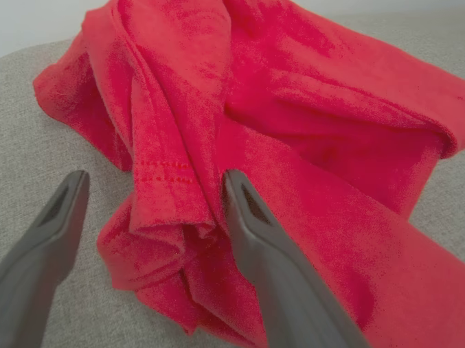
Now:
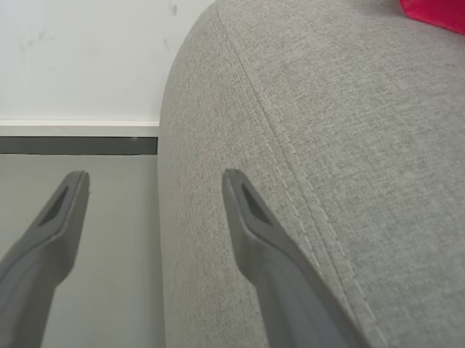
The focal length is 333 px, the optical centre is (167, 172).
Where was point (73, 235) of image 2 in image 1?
on the gripper
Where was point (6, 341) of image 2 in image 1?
on the gripper
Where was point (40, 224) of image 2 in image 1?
on the gripper
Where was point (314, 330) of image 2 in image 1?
on the gripper
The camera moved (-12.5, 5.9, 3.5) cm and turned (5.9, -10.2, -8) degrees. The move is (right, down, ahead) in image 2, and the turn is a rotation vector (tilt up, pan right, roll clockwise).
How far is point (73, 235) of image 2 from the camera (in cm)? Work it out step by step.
In image 1: it moves with the camera, so can't triangulate
Depth: about 9.3 cm
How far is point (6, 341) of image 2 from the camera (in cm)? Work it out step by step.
In image 1: it moves with the camera, so can't triangulate
Depth: about 6.1 cm
